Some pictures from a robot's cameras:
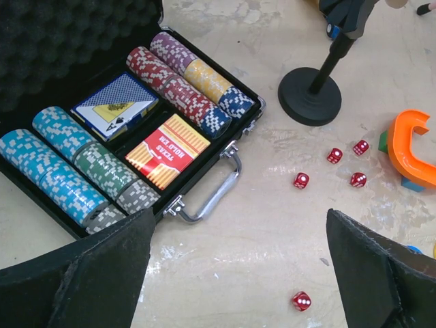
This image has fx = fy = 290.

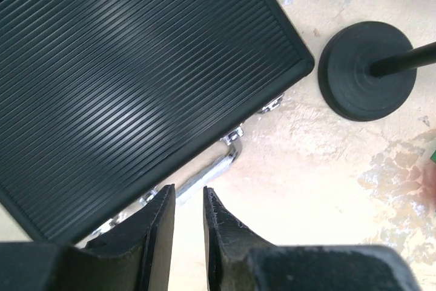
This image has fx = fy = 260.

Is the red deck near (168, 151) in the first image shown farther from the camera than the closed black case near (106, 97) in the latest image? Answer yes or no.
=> yes
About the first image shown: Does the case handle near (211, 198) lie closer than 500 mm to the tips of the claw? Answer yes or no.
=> yes
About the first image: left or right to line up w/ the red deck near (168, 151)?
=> left
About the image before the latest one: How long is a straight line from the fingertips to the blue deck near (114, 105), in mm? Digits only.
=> 321
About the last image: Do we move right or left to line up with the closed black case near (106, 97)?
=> left
